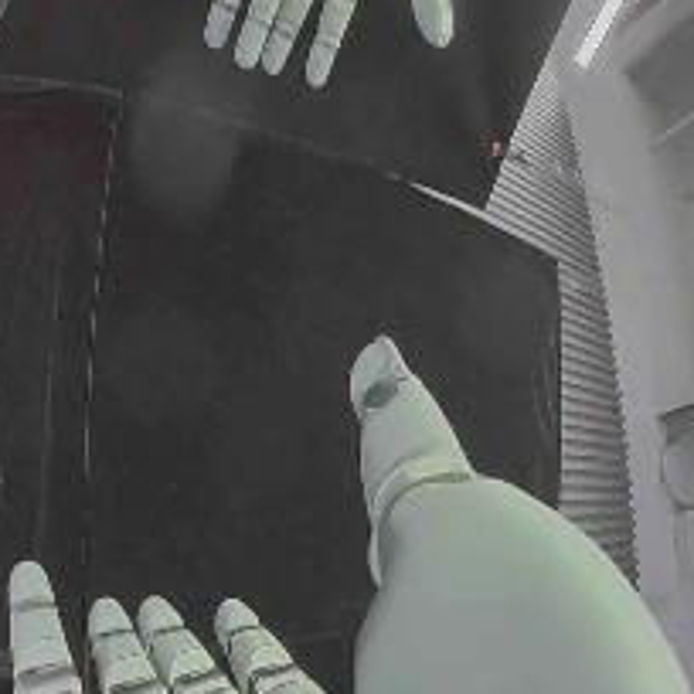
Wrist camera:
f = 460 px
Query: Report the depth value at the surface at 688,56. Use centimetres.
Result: Approximately 201.5 cm
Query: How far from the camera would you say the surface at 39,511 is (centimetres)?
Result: Approximately 61.9 cm
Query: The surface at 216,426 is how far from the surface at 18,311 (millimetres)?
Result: Approximately 370 mm
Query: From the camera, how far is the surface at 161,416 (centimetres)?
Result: Approximately 70.1 cm
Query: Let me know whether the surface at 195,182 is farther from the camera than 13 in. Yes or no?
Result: Yes
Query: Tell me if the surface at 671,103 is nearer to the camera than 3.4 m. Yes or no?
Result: Yes
